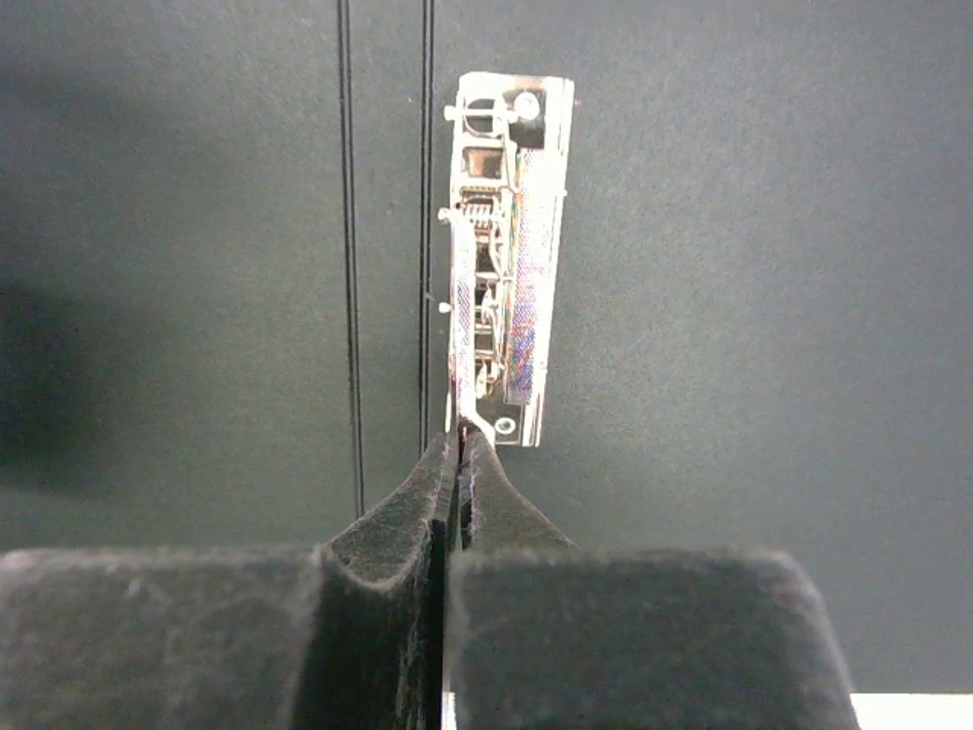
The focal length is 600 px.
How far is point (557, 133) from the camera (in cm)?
14.7
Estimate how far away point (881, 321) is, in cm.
17.1
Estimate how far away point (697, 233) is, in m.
0.16
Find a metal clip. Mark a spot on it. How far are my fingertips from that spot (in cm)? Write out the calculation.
Where the fingertips would meet: at (468, 447), depth ≈ 14.9 cm
Metal clip: at (511, 120), depth ≈ 14.5 cm
Ahead = object depth - fingertip depth = 14.5 - 14.9 = -0.4 cm
Right of the fingertips ≈ 1.1 cm
Down from the fingertips ≈ -8.0 cm
Total distance = √(ahead² + right² + down²) = √((-0.4)² + 1.1² + (-8.0)²) = 8.1 cm
